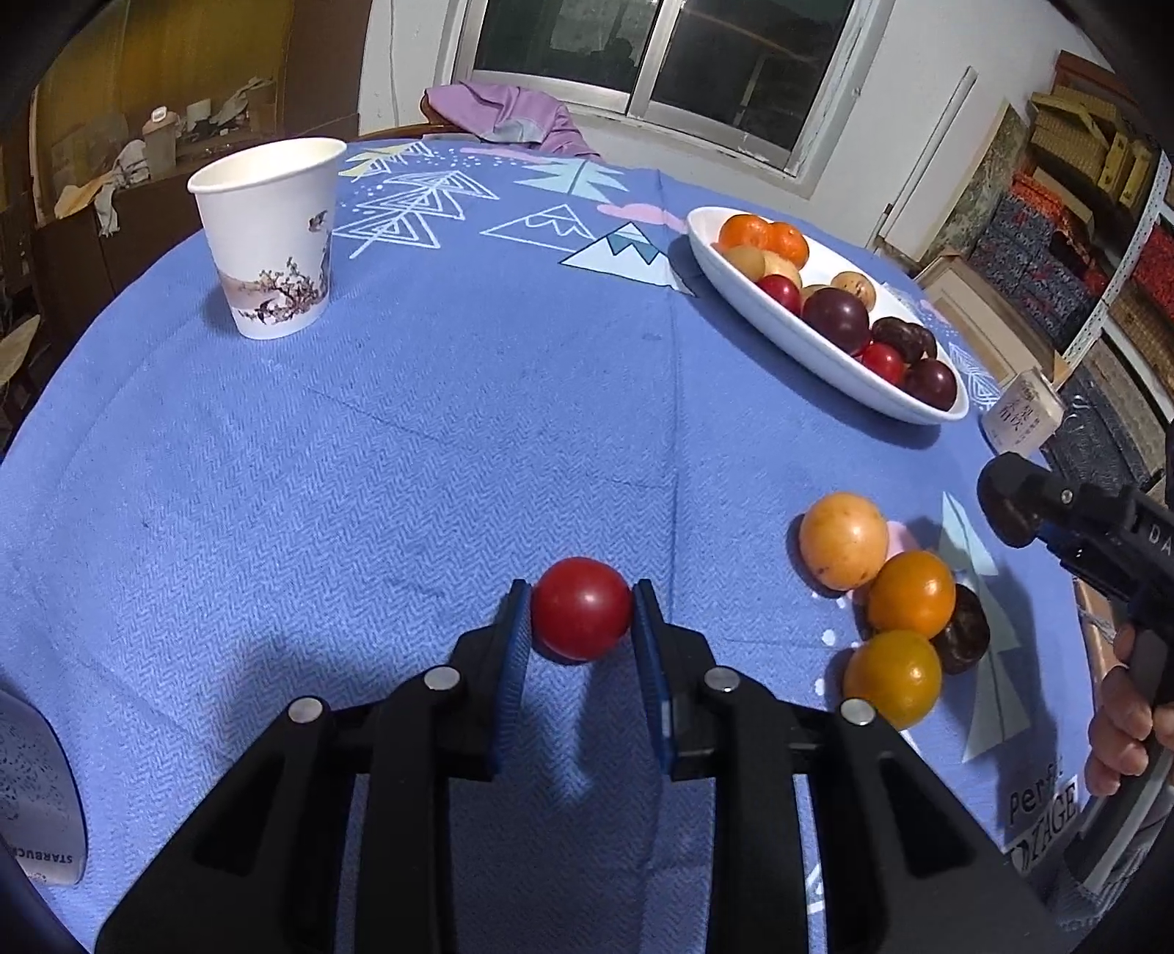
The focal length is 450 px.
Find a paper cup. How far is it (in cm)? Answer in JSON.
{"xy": [268, 239], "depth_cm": 12.9}
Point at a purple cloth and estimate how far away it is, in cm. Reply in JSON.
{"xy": [507, 118], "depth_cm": 74.6}
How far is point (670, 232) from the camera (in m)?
0.33
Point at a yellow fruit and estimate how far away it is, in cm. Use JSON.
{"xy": [844, 541], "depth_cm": 14.4}
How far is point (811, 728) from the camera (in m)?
0.07
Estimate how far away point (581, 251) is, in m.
0.27
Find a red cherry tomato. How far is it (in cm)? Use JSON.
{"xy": [582, 624], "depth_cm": 10.8}
